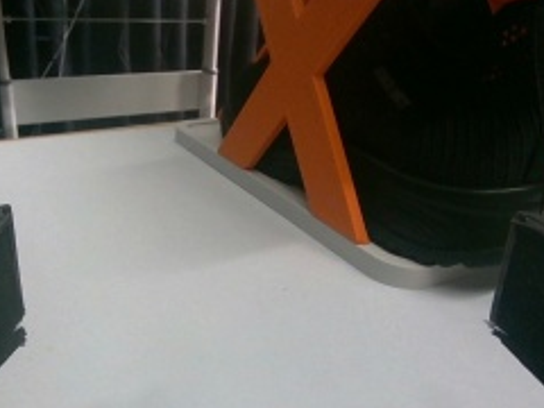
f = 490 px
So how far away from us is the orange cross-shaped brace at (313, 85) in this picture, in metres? ~0.267 metres.
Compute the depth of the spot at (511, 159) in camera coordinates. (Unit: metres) ~0.234 metres.
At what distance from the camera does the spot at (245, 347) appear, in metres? ~0.193 metres.
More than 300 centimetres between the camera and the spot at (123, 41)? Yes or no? No.
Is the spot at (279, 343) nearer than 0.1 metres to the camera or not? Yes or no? No.
